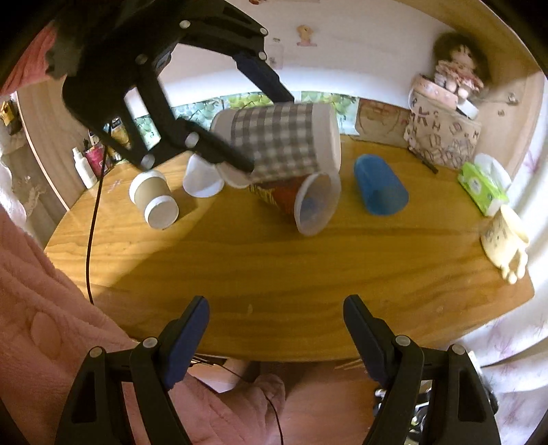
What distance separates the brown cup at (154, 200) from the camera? 10.1 in
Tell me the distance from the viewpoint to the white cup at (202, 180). 12.1 in
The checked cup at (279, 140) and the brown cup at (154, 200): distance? 8.7 in
